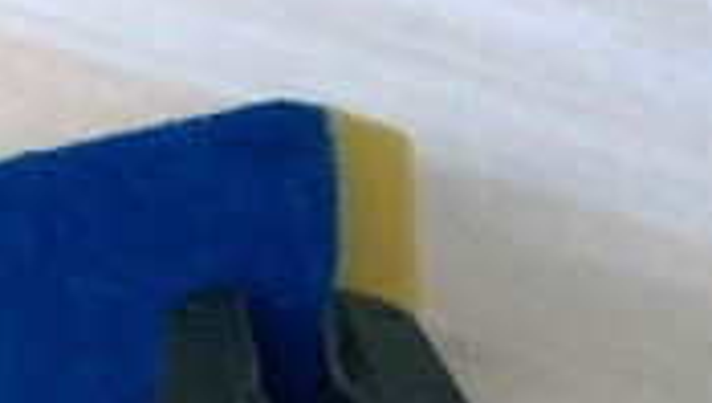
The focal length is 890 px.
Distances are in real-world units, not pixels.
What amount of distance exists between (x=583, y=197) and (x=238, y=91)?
0.228ft

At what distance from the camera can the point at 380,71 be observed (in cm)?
18.1

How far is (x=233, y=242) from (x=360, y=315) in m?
0.03

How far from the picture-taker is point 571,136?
0.18 metres

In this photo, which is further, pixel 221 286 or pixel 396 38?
pixel 396 38

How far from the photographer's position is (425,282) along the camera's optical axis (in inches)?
6.79

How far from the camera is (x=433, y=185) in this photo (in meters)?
0.18

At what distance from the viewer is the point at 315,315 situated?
0.11 m

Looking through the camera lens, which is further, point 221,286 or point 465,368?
point 465,368

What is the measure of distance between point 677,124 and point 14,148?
13.0cm

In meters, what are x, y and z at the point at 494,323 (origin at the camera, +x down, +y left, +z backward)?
(0.023, -0.025, -0.170)

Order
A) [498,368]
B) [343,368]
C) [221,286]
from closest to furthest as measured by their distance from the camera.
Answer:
1. [343,368]
2. [221,286]
3. [498,368]

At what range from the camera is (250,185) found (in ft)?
0.38

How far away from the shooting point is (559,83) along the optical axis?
0.18m

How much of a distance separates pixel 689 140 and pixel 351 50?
0.06 meters

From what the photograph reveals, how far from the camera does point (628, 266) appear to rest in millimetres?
171

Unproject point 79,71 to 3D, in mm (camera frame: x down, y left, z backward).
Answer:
(-28, 59, -186)
